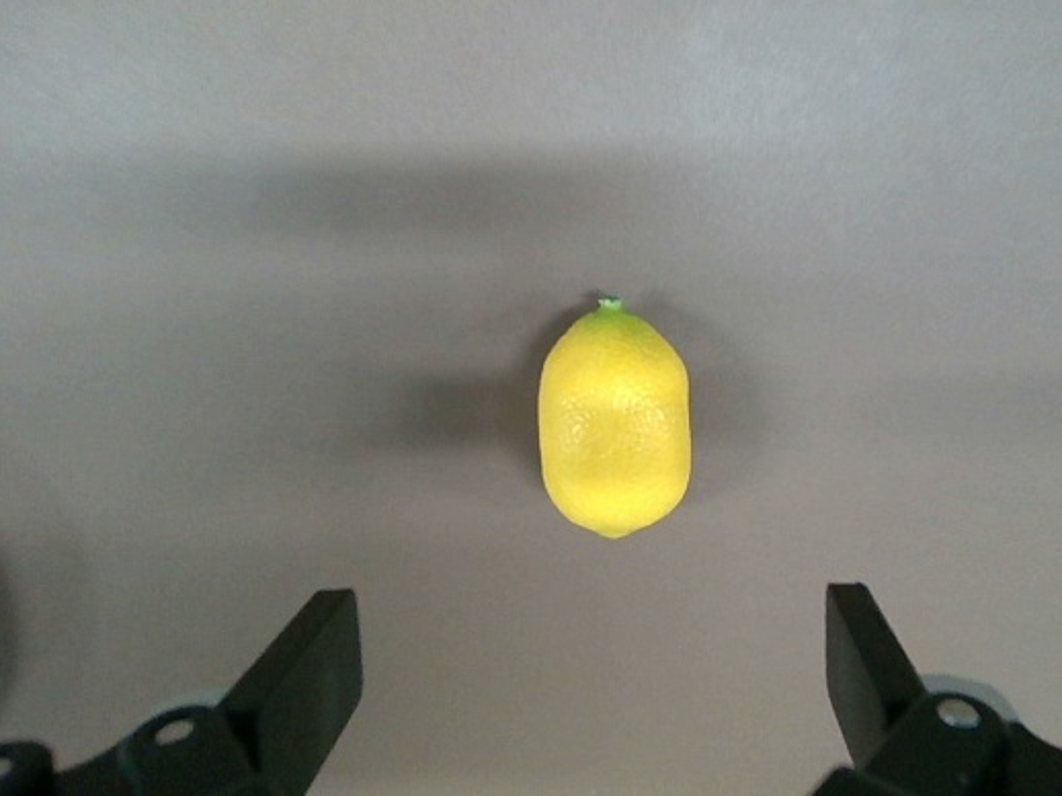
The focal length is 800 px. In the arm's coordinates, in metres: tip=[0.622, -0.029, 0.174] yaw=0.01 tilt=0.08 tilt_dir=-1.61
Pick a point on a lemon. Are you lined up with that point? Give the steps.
Lemon: pixel (611, 401)
Where the gripper would land: (614, 412)
Offset right in the image ≈ 0.000 m
Offset up in the image ≈ 0.004 m
Image right, in the arm's axes = (cos(yaw), sin(yaw)) = (cos(0.01), sin(0.01)) = (1.000, 0.010)
Image up, in the arm's axes = (-sin(yaw), cos(yaw)) = (-0.010, 1.000)
Move = offset right × image right + offset up × image up = 0.000 × (1.000, 0.010) + 0.004 × (-0.010, 1.000) = (0.000, 0.004) m
New position = tip + move = (0.622, -0.029) + (0.000, 0.004) = (0.622, -0.025) m
Distance to move = √(0.000² + 0.004²) = 0.004 m
Lined up (within 0.02 m)? 0.004 < 0.02, so yes
